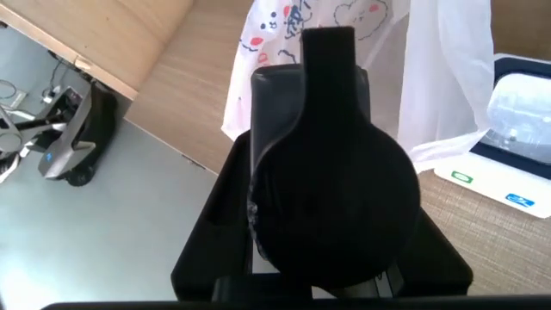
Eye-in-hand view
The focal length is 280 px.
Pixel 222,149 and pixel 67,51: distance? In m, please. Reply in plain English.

The estimated distance from pixel 67,51 to pixel 222,149 is 0.327 metres.

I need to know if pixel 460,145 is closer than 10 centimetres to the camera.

no

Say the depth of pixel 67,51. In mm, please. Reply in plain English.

Looking through the camera, pixel 67,51 is about 477 millimetres away.

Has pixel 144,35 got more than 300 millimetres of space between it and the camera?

yes

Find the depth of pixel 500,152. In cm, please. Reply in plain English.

The distance from the camera to pixel 500,152 is 22.4 centimetres.

